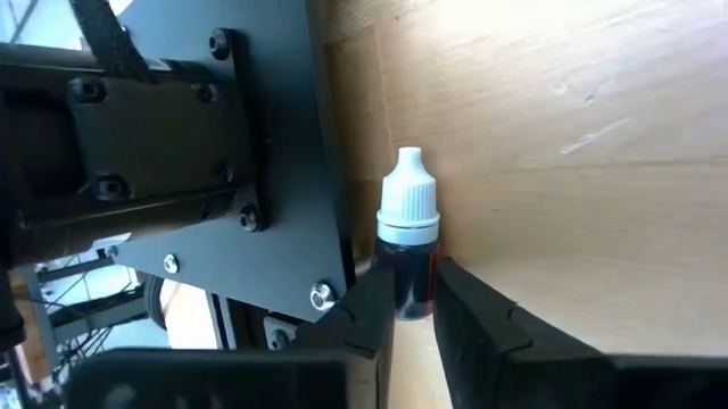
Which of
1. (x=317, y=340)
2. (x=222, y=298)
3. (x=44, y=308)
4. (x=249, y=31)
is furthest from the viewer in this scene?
(x=44, y=308)

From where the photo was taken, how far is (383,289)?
81mm

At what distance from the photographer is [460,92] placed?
10.0 cm

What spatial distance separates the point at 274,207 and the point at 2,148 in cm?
6.8

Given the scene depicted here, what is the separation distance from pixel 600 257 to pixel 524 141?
33 mm

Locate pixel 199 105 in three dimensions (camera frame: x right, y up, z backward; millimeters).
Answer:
(-46, 28, -101)

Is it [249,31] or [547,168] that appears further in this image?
[249,31]

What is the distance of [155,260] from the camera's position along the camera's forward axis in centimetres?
18.8

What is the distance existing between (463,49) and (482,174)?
1.33 inches

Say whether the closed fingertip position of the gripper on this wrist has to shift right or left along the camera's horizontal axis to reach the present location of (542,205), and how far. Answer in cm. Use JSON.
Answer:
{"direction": "right", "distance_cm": 3.4}

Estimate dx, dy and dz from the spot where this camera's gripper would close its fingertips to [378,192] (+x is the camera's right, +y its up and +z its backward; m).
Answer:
(-0.007, 0.024, -0.015)

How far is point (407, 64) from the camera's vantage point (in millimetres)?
108

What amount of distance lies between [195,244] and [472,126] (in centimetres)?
12.6

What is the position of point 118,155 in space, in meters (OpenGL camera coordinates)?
(-0.057, 0.012, -0.084)

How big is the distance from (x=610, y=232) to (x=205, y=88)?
0.113 m

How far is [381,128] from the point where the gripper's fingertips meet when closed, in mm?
46

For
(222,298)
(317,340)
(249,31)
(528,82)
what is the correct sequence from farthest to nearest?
(222,298) → (249,31) → (528,82) → (317,340)

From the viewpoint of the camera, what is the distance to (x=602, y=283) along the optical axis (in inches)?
3.45

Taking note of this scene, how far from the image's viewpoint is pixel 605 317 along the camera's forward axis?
0.292 feet

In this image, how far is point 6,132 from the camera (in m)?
0.073

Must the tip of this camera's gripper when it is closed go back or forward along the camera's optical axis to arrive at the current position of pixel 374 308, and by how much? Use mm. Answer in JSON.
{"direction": "back", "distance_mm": 39}

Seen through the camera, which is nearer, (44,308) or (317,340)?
(317,340)

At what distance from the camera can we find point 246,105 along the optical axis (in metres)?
0.120

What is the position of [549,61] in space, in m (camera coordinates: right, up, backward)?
(0.043, 0.034, -0.085)

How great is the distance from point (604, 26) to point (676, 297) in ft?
0.198

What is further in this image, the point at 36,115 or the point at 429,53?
the point at 429,53

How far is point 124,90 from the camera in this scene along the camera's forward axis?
0.086 m
